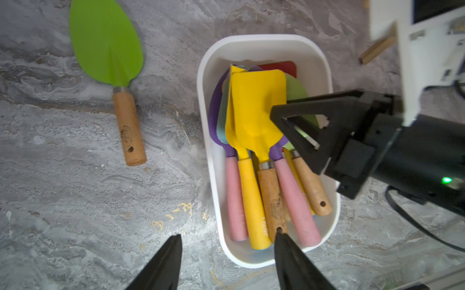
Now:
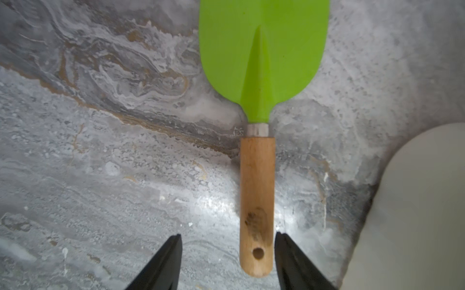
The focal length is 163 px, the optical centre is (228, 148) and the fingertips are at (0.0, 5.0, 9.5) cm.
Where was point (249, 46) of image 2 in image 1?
[104, 54]
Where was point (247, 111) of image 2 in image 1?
[114, 85]
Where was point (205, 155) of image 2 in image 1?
[100, 117]
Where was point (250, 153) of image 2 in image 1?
[115, 101]
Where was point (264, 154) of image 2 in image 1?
[122, 99]
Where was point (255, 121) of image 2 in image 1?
[116, 86]
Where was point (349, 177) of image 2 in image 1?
[190, 111]
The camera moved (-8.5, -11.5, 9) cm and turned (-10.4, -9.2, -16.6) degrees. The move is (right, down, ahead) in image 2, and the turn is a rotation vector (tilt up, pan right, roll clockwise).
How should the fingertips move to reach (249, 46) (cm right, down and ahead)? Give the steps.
In image 1: (104, 54)
Lens distortion: small
Without the rotation = (104, 54) rotated by (10.4, 9.2, 16.6) degrees = (163, -10)
Disparity in x = 163 - 249 = -86 px
Pixels from centre = 163 - 228 = -65 px
Depth = (focal length · move right - pixels from centre · move ahead) / disparity = (163 · (-8.5) - (-65) · 9) / (-86) = (-1385.5 - (-585)) / (-86) = -800.5 / (-86) = 9.3 cm
Right of the camera ≈ 1.2 cm
Down from the camera ≈ -5.5 cm
From the fingertips = (right, down, depth) - fingertips = (1.2, -5.5, 9.3) - (0.0, 5.0, 9.5) = (1.2, -10.5, -0.2) cm
Between the fingers? no
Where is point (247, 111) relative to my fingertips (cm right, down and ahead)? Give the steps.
In image 1: (114, 85)
Lens distortion: small
Without the rotation = (114, 85) rotated by (10.4, 9.2, 16.6) degrees = (166, 28)
Disparity in y = 28 - 111 = -83 px
Pixels from centre = 28 - 148 = -120 px
Depth = (focal length · move down - pixels from centre · move ahead) / disparity = (163 · (-11.5) - (-120) · 9) / (-83) = (-1874.5 - (-1080)) / (-83) = -794.5 / (-83) = 9.6 cm
Right of the camera ≈ 1.1 cm
Down from the camera ≈ -2.0 cm
From the fingertips = (right, down, depth) - fingertips = (1.1, -2.0, 9.6) - (0.0, 5.0, 9.5) = (1.1, -7.0, 0.1) cm
Between the fingers? no
